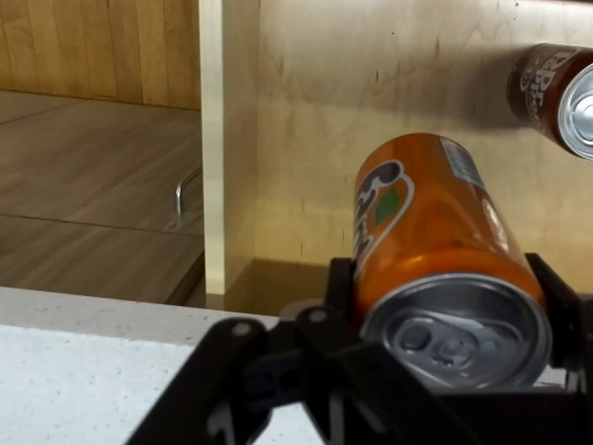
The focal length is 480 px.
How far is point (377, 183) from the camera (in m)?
0.179
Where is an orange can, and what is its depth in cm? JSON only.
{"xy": [448, 293], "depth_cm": 12.6}
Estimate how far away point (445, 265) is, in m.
0.126
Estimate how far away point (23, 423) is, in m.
0.286
